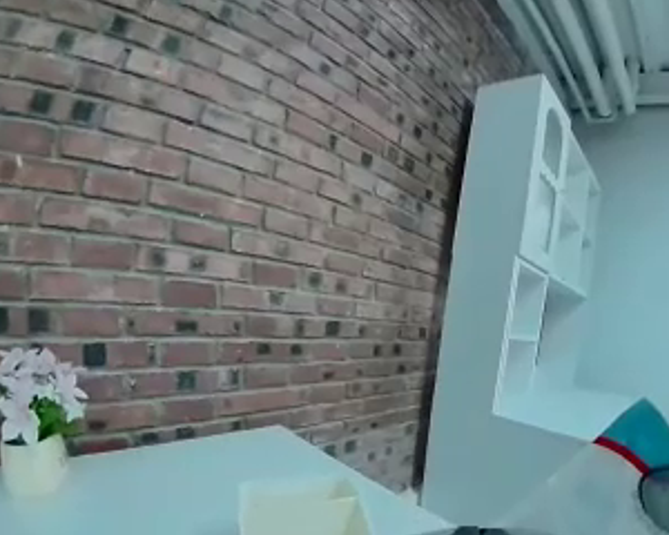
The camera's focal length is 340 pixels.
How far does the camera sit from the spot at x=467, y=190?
approx. 43.5 in

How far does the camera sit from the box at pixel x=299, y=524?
approx. 10.0 in

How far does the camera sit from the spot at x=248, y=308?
approx. 30.6 in

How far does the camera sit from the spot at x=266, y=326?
approx. 31.4 in

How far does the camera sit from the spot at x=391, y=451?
approx. 40.3 in

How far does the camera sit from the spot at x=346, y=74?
approx. 36.0 in

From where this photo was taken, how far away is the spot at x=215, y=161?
approx. 29.0 in

